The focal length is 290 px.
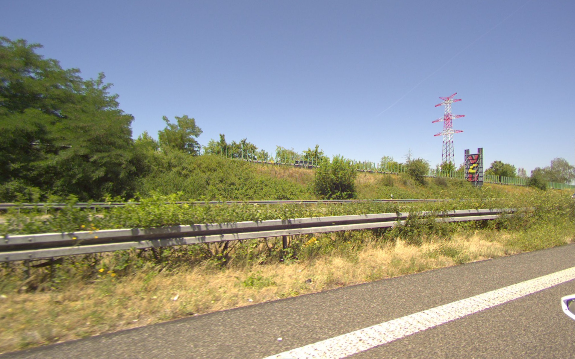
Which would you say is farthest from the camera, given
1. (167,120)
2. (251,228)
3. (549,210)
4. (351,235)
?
(167,120)

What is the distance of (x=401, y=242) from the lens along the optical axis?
23.1 ft

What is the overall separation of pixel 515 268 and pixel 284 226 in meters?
4.24

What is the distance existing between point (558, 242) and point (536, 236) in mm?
502

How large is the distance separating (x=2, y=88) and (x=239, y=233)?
2610 cm

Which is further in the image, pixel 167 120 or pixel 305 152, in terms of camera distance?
pixel 305 152

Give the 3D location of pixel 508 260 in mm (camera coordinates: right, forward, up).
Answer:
(4449, 6010, -1538)

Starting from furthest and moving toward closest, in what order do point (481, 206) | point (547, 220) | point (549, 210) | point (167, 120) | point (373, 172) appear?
point (373, 172) → point (167, 120) → point (549, 210) → point (547, 220) → point (481, 206)

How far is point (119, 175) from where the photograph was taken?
22.0m

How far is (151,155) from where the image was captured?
27.3 metres

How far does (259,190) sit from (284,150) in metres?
18.9

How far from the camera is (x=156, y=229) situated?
14.6ft

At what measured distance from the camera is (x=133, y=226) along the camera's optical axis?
14.8 feet

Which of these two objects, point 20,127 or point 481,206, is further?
point 20,127

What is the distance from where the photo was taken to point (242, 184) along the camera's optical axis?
29967 mm

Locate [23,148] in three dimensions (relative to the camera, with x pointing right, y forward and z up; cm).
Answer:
(-2006, 2219, 243)

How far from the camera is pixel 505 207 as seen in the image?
976 cm

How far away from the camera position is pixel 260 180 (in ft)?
105

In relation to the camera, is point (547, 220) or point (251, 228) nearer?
point (251, 228)

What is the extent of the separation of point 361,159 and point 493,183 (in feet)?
94.8

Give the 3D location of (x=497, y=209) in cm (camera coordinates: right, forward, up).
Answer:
(662, 938, -85)

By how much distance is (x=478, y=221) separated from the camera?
8773 millimetres

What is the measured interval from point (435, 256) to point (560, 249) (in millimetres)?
3483
